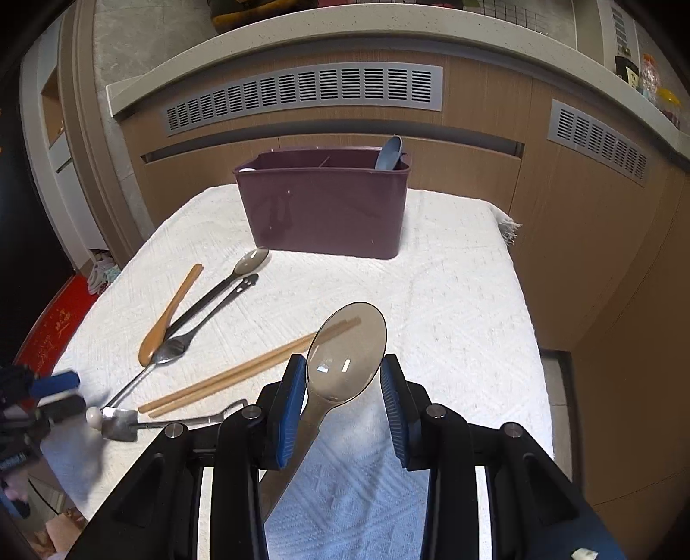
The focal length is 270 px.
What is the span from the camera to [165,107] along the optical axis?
15.47 inches

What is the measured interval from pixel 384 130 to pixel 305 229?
25.4 centimetres

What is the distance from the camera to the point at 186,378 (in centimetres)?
19.3

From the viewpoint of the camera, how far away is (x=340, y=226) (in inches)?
10.77

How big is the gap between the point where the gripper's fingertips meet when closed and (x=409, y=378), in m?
0.083

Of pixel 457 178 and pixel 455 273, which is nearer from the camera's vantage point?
pixel 455 273

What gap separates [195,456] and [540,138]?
54.0 centimetres

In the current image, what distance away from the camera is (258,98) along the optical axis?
371 mm

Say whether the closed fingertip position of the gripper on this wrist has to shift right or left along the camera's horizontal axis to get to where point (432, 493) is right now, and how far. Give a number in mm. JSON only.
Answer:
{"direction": "right", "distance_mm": 21}

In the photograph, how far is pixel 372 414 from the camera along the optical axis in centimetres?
17.2

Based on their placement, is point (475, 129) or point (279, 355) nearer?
point (279, 355)

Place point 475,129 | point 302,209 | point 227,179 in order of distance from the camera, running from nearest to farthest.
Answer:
point 302,209
point 475,129
point 227,179

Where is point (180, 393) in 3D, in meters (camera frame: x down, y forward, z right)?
(0.085, 0.181, -0.137)

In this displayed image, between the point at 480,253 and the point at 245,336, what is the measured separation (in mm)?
280

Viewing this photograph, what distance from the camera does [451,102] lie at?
1.027 feet

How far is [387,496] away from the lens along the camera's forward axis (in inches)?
5.08

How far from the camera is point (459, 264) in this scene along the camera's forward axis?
0.281 m

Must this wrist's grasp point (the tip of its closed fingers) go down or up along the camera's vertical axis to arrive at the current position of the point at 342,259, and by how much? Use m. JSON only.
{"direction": "up", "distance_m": 0.074}

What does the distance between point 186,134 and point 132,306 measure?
427 millimetres

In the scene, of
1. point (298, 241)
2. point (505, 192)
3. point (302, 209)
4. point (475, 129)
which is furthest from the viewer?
point (505, 192)

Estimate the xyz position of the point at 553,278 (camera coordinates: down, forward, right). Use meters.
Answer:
(-0.031, 0.466, 0.480)

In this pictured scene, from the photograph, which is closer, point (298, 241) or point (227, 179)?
point (298, 241)

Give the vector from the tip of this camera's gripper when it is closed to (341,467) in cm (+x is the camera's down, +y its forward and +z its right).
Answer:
(7.7, 1.6, -0.2)

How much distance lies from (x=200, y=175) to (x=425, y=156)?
0.492m

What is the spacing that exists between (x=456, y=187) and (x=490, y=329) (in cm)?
30.2

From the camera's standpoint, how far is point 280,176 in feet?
0.793

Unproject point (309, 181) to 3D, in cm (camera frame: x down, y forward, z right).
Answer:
(-10.8, 24.1, -3.3)
